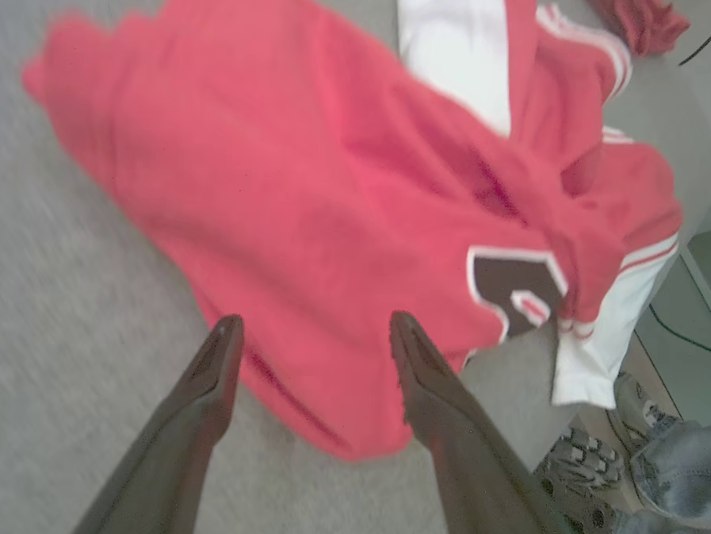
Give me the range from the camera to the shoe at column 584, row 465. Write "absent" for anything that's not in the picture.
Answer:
About 18.6 inches.
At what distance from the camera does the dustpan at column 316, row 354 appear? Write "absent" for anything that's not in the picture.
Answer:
absent
